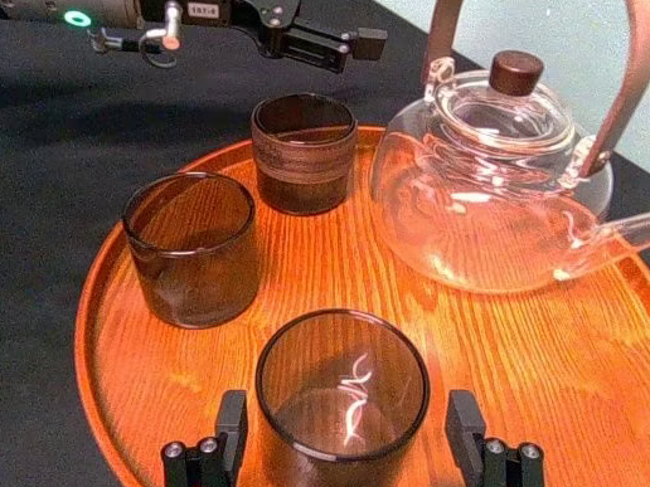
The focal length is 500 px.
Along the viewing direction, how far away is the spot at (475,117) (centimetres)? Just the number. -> 27.5
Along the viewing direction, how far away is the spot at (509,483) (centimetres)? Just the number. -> 14.7
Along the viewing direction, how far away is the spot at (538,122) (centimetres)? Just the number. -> 26.6
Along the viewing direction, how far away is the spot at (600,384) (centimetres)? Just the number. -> 25.5
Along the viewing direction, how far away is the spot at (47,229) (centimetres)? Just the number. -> 32.8
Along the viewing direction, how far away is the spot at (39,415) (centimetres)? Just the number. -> 23.2
